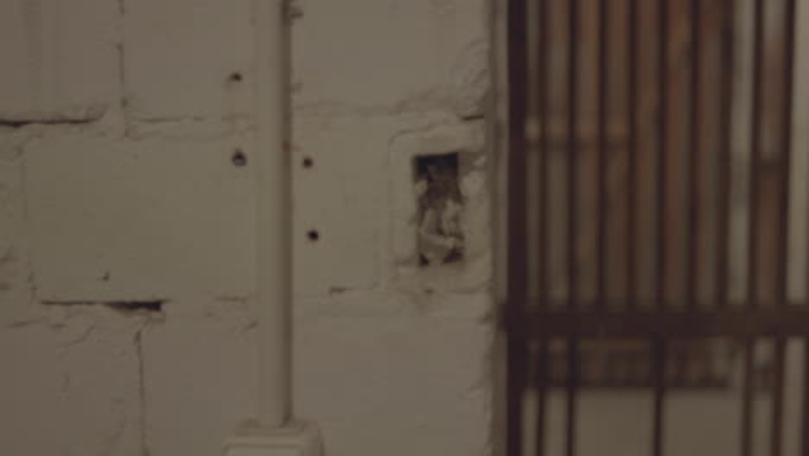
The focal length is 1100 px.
* **the recessed opening in wall measured width:** 4.9cm
* **the recessed opening in wall measured length:** 11.8cm
* **camera depth of the recessed opening in wall:** 120.0cm
